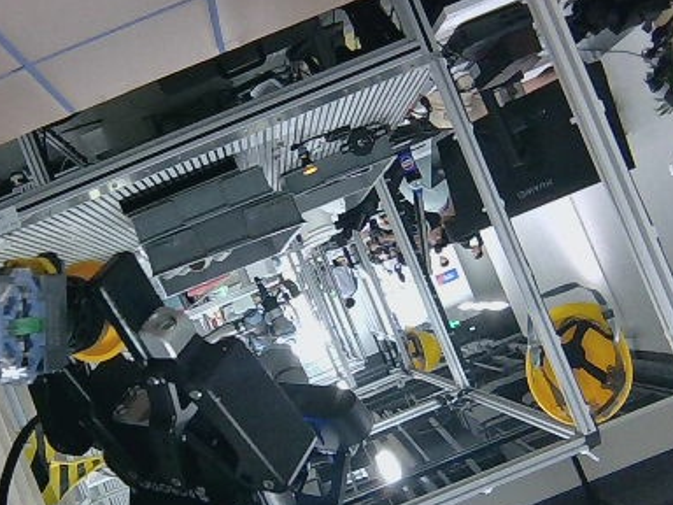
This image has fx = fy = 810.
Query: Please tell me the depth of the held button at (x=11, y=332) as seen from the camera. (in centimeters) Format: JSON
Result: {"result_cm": 31.4}
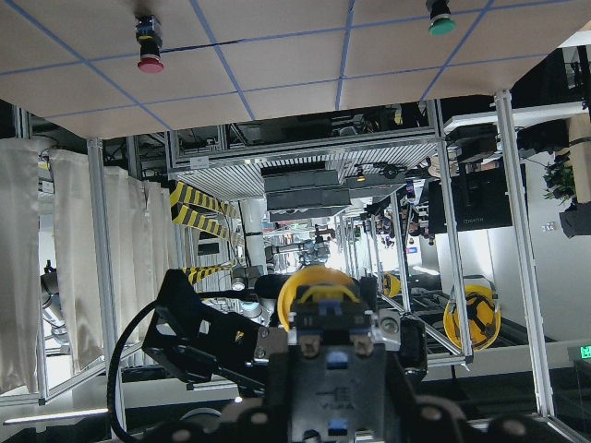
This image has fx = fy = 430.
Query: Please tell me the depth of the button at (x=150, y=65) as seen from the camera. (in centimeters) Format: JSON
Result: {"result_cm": 67.3}
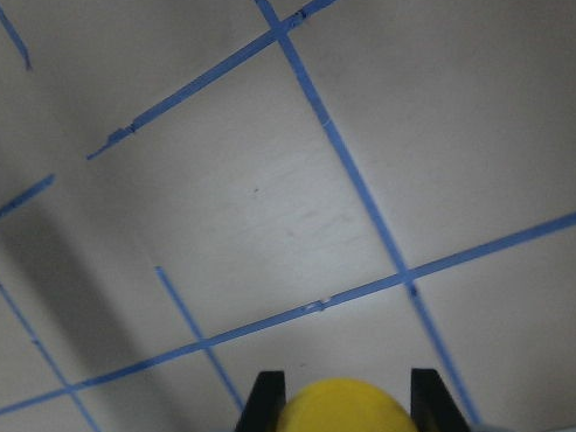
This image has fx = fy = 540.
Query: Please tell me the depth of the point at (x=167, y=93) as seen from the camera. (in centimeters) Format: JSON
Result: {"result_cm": 49.8}
